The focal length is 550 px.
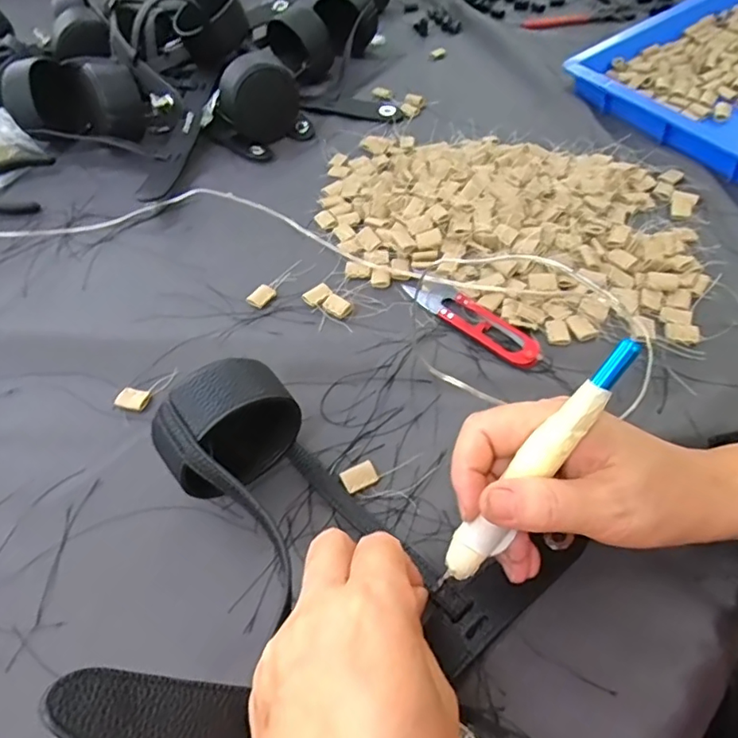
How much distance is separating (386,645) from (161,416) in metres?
0.16

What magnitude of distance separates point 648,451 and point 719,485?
36 millimetres

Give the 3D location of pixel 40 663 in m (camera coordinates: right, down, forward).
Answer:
(-0.163, 0.146, 0.273)

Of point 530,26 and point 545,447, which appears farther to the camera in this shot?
point 530,26

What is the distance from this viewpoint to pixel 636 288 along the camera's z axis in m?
0.40

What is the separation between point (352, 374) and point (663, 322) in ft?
0.71

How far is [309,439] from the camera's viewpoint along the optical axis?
0.34 m

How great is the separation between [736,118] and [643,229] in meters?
0.20

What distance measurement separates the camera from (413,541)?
11.69 inches

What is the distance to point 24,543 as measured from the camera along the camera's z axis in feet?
1.03

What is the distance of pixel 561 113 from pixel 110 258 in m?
0.45

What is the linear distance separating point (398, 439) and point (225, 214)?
0.883ft

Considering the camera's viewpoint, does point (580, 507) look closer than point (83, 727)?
No

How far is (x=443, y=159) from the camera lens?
0.50 meters

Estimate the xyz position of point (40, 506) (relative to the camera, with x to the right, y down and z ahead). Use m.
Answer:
(-0.196, 0.082, 0.327)

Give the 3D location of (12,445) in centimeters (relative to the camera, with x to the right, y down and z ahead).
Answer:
(-23.0, 5.0, 35.4)

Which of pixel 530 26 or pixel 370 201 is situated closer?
pixel 370 201

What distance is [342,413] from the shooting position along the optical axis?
1.163ft

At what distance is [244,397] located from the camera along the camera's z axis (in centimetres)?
27.7

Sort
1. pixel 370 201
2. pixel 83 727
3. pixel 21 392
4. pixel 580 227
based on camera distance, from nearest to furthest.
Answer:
pixel 83 727 → pixel 21 392 → pixel 580 227 → pixel 370 201

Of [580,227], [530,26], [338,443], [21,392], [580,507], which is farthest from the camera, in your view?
[530,26]

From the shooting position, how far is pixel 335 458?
0.34 meters

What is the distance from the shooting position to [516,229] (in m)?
0.42
